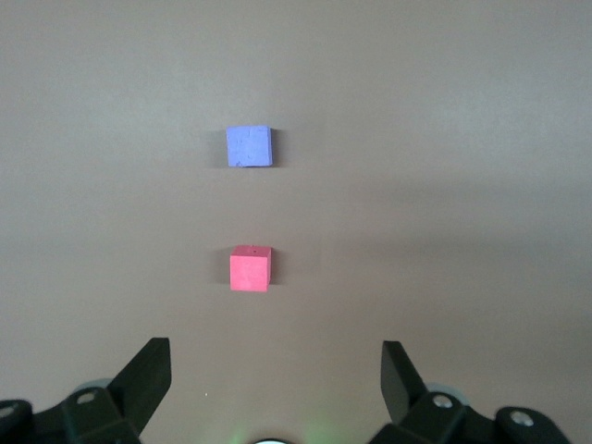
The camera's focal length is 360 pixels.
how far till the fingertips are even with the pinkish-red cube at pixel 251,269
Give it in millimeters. 408 mm.
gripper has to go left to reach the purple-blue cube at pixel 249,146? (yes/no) Yes.
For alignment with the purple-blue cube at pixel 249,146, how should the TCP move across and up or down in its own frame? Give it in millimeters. 64 mm left and 147 mm up.
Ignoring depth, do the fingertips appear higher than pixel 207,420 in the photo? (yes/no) Yes.
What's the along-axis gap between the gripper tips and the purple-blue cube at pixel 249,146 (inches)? 15.1 in.
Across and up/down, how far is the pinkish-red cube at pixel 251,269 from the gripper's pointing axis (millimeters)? 67 mm left and 44 mm down.
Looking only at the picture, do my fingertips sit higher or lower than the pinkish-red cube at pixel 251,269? Lower.
